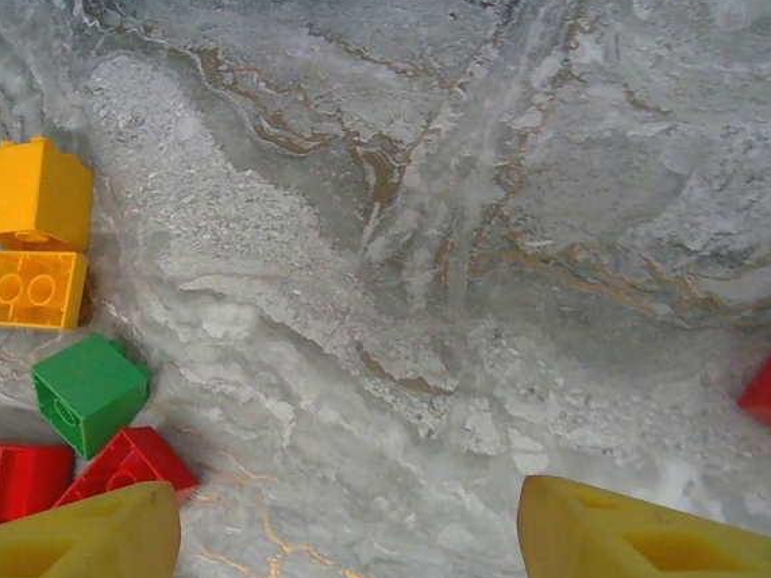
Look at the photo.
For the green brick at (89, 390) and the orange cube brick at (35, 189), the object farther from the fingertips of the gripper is the orange cube brick.
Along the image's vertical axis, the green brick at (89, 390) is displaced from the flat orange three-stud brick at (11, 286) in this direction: down.
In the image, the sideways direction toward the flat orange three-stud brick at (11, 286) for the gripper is left.
